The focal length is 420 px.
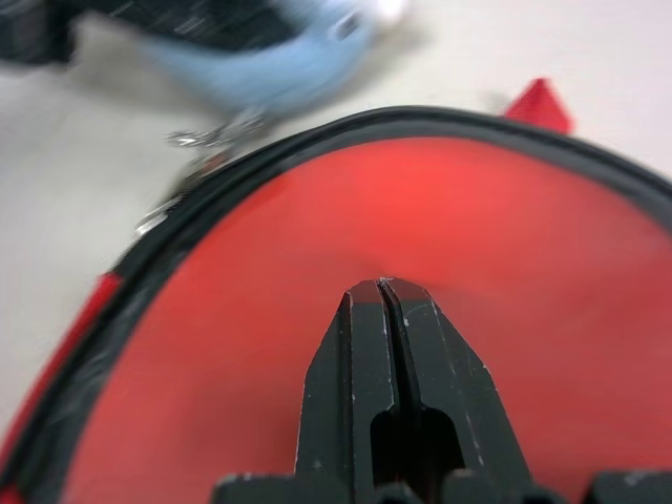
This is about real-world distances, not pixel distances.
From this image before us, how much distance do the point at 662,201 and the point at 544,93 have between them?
0.06 m

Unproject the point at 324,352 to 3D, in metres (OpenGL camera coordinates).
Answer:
(-0.001, -0.017, -0.071)

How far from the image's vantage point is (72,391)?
0.340 feet

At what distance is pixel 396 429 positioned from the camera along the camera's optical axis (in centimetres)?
6.2

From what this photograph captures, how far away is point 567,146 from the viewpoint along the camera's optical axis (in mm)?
132

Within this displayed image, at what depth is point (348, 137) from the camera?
0.437 feet

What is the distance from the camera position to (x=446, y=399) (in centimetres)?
6.1

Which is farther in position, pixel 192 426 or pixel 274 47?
pixel 274 47

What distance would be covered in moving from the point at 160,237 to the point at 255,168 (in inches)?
1.37

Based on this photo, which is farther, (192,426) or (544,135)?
(544,135)

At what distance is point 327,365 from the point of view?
0.225ft

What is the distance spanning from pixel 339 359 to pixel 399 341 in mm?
11

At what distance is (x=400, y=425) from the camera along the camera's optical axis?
0.06 m

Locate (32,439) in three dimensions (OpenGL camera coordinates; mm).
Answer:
(-73, -46, -100)

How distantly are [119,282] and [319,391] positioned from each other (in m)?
0.08

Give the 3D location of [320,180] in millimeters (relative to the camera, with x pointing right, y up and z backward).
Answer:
(-3, 22, -127)

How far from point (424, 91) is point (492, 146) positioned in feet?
0.16

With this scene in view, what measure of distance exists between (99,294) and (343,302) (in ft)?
0.24

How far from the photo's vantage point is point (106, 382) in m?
0.10

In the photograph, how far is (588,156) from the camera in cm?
13.0

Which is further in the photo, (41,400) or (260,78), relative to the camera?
(260,78)
